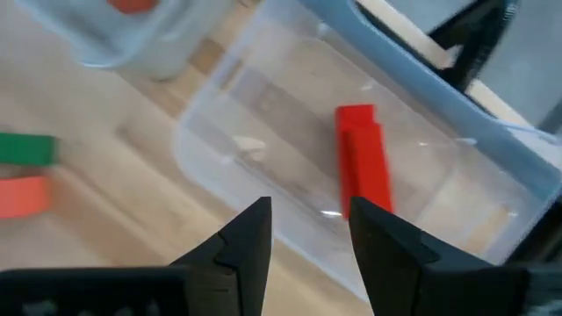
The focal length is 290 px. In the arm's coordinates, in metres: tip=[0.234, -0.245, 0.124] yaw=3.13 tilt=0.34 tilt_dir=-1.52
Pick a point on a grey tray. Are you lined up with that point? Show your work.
Grey tray: pixel (140, 48)
Spot straight below the gripper: (301, 177)
Offset right in the image ≈ -0.093 m
Offset up in the image ≈ 0.079 m
Image right, in the arm's axes = (cos(yaw), sin(yaw)) = (cos(3.13), sin(3.13)) = (-1.000, 0.012)
Image up, in the arm's axes = (-sin(yaw), cos(yaw)) = (-0.012, -1.000)
Move = offset right * image right + offset up * image up = -0.093 * (-1.000, 0.012) + 0.079 * (-0.012, -1.000) = (0.092, -0.080) m
New position = tip + move = (0.234, -0.245) + (0.092, -0.080) = (0.326, -0.325) m
Distance to move = sqrt(0.092^2 + (-0.080)^2) = 0.122 m
Lined up (within 0.02 m)? 0.122 >= 0.02, so no
